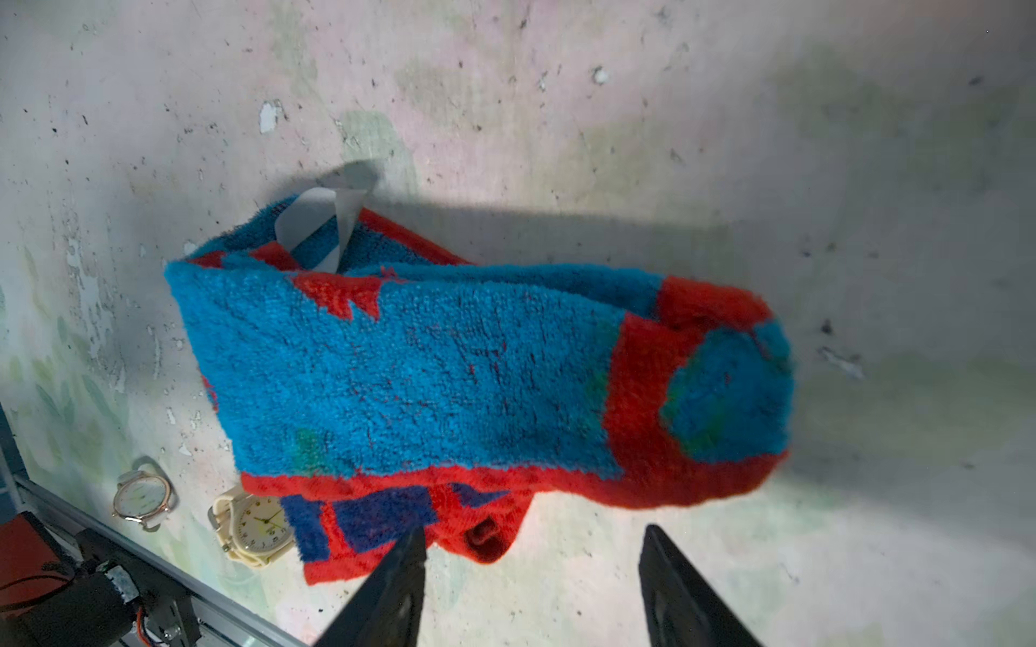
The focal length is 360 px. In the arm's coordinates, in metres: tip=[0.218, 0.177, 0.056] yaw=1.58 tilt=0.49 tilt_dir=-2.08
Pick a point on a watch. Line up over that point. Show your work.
Watch: pixel (246, 517)
Going straight down, the gripper lands at: (576, 454)
Gap right in the image: about -0.179 m
Gap up in the image: about -0.066 m
Image right, in the arm's axes = (cos(yaw), sin(yaw)) = (cos(1.58), sin(1.58)) = (-0.009, 1.000)
Image up, in the arm's axes = (-sin(yaw), cos(yaw)) = (-1.000, -0.009)
Move = gap right * image right + gap up * image up = -0.179 * (-0.009, 1.000) + (-0.066) * (-1.000, -0.009) = (0.068, -0.178) m
New position = tip + move = (0.218, 0.177) + (0.068, -0.178) = (0.286, -0.001) m
Length of the move = sqrt(0.068^2 + (-0.178)^2) = 0.191 m
Lined up before moving (within 0.02 m)? 0.191 >= 0.02, so no
